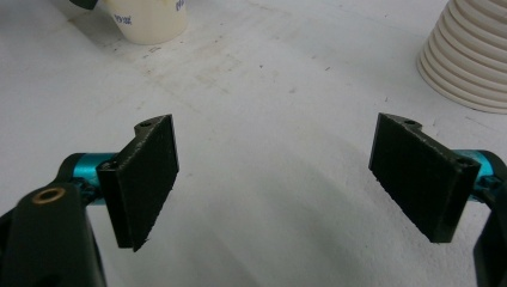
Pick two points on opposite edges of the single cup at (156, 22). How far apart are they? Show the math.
Actual size ~ 5.2 cm
Edge pixels: (115, 22), (187, 22)
Size in the image = 187 - 115 = 72 px
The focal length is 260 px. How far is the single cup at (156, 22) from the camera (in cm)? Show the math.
Distance = focal length * actual size / size in the image = 260 * 5.2 / 72 = 18.8 cm
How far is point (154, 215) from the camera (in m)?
0.082
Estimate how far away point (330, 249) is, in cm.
10.4
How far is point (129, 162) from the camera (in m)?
0.068
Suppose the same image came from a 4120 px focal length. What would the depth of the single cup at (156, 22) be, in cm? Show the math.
Distance = focal length * actual size / size in the image = 4120 * 5.2 / 72 = 297.6 cm
